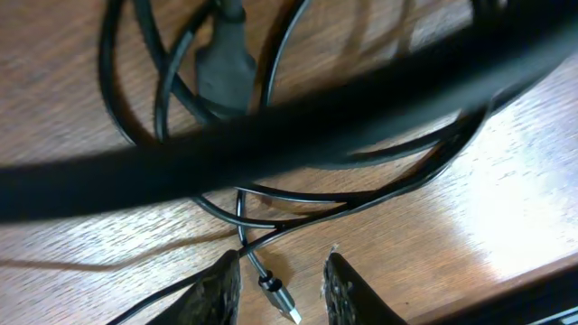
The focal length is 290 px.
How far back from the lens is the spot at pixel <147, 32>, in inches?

about 3.1 inches

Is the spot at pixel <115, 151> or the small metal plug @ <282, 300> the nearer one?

the spot at pixel <115, 151>

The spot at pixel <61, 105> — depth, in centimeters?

about 8.7 centimeters

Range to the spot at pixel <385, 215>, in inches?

about 5.5 inches

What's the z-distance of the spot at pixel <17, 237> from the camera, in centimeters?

about 11.1 centimeters

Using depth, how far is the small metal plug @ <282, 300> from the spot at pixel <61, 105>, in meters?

about 0.119 meters

